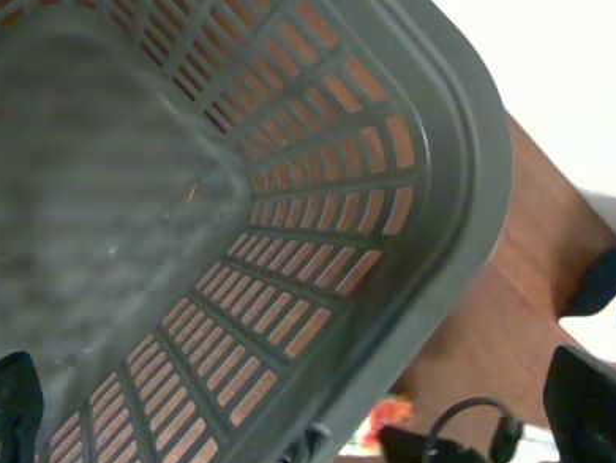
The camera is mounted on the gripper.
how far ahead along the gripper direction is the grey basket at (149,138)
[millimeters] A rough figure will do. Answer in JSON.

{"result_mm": 325}

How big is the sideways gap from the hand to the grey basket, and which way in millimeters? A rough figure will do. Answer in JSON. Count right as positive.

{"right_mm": -121}

